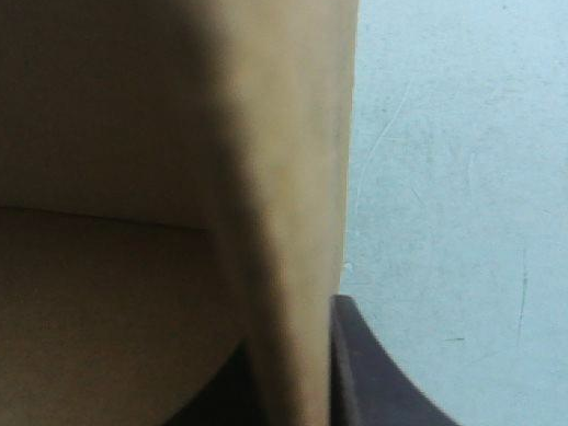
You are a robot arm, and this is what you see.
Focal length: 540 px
Looking at point (514, 257) and point (111, 403), the one further back is point (514, 257).
The distance from the camera to point (502, 30) minus the distance to point (159, 233) comes out to 9.3cm.
The straight-line distance between point (514, 257) and point (407, 256) is 4.3cm.
The vector from point (399, 300) to point (502, 30) has a length of 18.7cm.
From point (472, 273) to point (111, 403) it is 13.9cm.
The distance from the camera to point (472, 273) is 21.4cm.
Point (399, 300) is at a depth of 20.9cm.
